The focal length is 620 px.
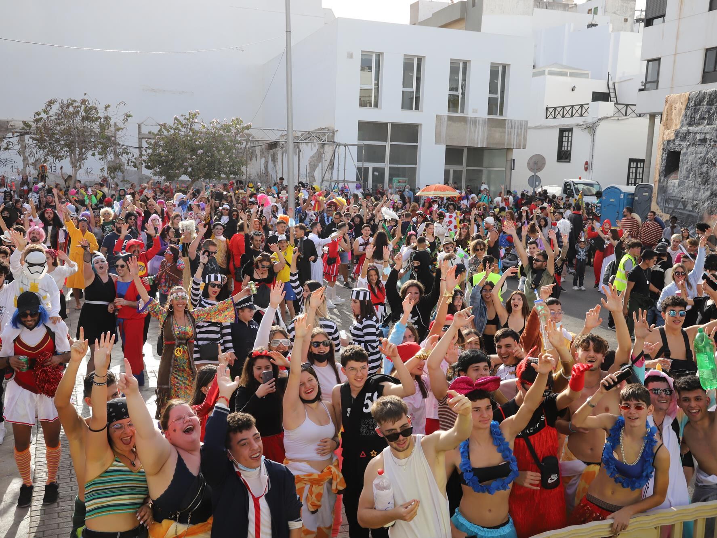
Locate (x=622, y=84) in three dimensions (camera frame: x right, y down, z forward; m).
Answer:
(16.01, -11.19, 37.35)

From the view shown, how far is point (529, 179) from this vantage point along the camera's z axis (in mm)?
21829

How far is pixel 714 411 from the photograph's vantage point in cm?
433

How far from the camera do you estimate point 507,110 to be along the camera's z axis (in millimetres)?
32559

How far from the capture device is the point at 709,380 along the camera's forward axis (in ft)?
14.5

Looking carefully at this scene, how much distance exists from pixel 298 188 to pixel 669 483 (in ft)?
69.0

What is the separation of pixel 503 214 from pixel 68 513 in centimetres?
1524

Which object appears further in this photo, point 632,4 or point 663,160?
point 632,4

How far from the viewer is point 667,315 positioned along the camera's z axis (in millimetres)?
5818

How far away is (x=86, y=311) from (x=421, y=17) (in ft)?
165

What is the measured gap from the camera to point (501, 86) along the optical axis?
32.4 meters

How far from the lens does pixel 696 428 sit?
4.26m

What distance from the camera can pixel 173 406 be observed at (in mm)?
3552

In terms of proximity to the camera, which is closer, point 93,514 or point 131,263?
point 93,514

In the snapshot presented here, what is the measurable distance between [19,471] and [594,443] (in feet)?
15.0

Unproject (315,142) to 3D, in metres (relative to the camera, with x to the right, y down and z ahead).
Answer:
(-1.82, -5.35, 26.36)

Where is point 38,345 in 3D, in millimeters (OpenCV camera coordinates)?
(-2665, 636, 5242)

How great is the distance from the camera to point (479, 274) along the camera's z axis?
7.72 metres

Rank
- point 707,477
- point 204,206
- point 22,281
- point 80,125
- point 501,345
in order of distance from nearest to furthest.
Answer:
1. point 707,477
2. point 501,345
3. point 22,281
4. point 204,206
5. point 80,125

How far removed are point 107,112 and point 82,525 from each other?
39.5 metres

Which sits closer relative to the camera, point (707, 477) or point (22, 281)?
point (707, 477)

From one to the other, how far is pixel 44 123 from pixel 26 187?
11.9ft

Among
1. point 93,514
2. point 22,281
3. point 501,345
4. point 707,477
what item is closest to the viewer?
point 93,514
